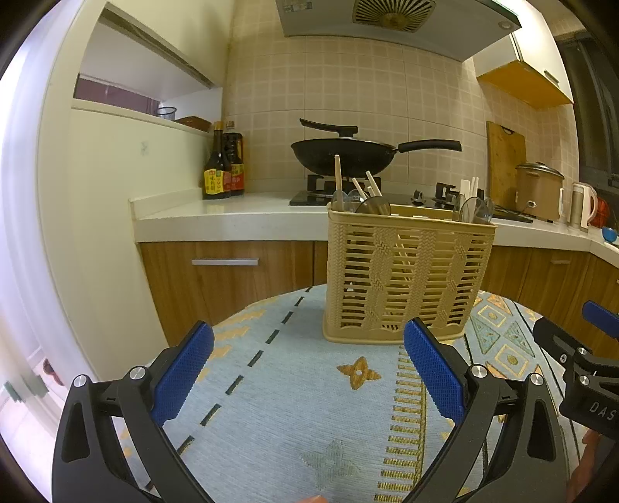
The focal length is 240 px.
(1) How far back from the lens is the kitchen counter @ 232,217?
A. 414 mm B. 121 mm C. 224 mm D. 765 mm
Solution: A
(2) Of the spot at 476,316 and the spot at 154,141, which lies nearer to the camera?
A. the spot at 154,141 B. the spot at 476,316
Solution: B
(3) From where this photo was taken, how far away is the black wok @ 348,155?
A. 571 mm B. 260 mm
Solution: A
